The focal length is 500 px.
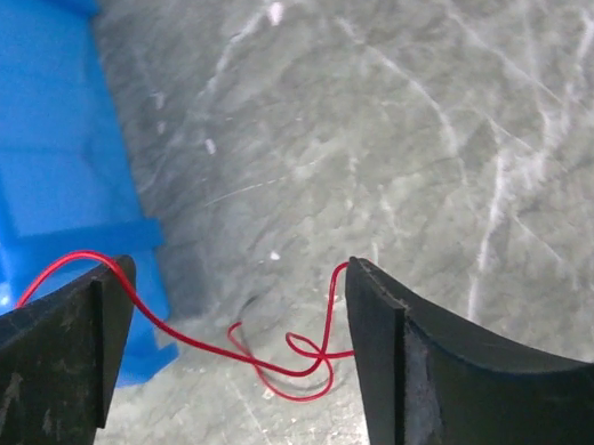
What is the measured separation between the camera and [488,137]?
0.227 m

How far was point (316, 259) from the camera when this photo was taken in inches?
9.95

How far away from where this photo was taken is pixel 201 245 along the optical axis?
0.269m

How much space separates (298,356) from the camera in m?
0.261

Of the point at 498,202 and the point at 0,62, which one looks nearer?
the point at 0,62

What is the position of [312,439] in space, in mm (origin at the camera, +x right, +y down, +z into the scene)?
(7, 114, 264)

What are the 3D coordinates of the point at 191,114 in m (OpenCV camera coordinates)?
(-0.057, -0.058, 0.263)

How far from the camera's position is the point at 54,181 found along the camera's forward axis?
0.206 m

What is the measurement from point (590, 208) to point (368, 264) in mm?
135

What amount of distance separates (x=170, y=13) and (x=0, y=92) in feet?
0.352

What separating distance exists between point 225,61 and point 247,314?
13.4 cm

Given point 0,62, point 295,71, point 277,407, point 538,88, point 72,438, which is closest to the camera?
point 72,438

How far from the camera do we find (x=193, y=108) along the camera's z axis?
0.262 meters

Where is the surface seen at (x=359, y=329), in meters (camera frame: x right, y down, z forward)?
(0.016, 0.027, 0.130)

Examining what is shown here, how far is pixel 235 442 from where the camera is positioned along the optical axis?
0.276 m

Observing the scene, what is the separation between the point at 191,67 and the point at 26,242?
13.1 centimetres

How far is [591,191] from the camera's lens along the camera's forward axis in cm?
21.9

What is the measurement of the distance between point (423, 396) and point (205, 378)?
0.709ft

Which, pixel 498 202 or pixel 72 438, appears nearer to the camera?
pixel 72 438

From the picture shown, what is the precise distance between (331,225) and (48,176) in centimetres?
13.3

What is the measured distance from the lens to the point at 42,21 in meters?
0.227

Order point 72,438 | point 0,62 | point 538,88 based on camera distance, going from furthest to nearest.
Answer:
point 538,88
point 0,62
point 72,438

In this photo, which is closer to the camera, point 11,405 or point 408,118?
point 11,405
